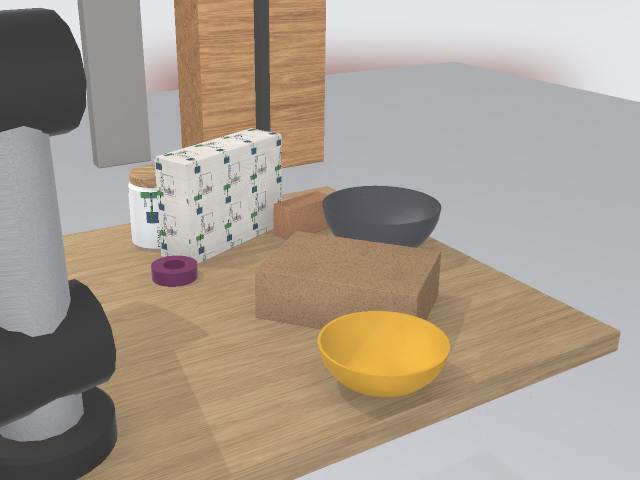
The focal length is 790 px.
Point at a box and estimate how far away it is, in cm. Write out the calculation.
Location: (344, 280)
Edge pixels: (255, 272), (436, 297)
Size in pixels = √((436 - 255)² + (297 - 272)²) = 183 px
Actual size ≈ 23.4 cm
Distance from the camera = focal length × actual size / size in pixels = 790 × 23.4 / 183 = 101.0 cm
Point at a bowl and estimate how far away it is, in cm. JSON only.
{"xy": [383, 352], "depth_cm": 88.7}
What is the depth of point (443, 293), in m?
1.05
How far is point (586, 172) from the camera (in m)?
4.01
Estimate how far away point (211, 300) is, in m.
1.02
